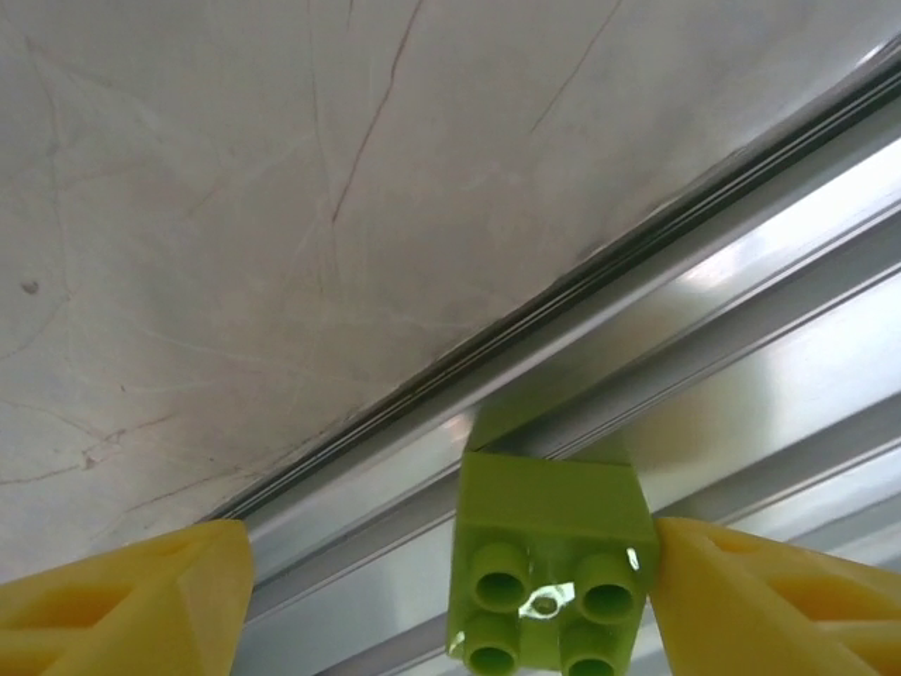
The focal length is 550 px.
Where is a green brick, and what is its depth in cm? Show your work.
Position in the image: (549, 564)
Edges: (452, 562), (654, 576)
Span in the image = sqrt((654 - 452)^2 + (576 - 562)^2) = 202 px
Real span: about 3.2 cm
Distance from the camera = focal length * real span / span in the image = 550 * 3.2 / 202 = 8.7 cm
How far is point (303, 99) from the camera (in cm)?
8.0
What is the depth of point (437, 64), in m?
0.08
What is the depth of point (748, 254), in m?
0.08
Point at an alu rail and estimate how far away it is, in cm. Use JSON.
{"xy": [789, 366], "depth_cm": 8.8}
